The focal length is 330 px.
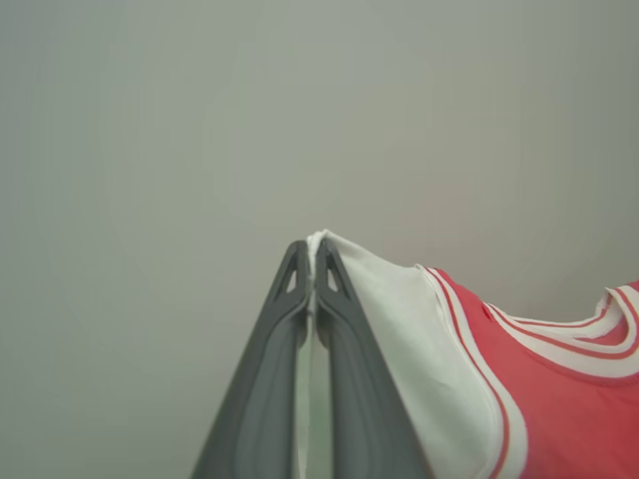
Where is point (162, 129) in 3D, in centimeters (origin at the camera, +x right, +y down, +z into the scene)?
(-16.8, -11.8, 33.1)

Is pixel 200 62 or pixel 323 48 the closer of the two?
pixel 200 62

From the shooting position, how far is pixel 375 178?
0.42 metres

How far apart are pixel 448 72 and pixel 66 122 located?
17.83 inches

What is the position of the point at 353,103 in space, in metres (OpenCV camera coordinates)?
(0.042, -0.166, 0.390)

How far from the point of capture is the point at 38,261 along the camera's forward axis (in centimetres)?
32.3

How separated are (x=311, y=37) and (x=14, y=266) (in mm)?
416

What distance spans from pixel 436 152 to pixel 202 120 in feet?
1.00

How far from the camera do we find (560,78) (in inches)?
18.47

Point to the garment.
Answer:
[570, 399]

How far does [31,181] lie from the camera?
30.5 centimetres

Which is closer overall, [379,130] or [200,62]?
[200,62]

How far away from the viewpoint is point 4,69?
0.28 m

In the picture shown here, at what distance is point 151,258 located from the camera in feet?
1.17

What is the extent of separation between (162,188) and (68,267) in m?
0.13

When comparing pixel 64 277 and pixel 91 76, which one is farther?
pixel 64 277

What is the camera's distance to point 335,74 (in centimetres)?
38.0

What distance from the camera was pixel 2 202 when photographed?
30.3 centimetres
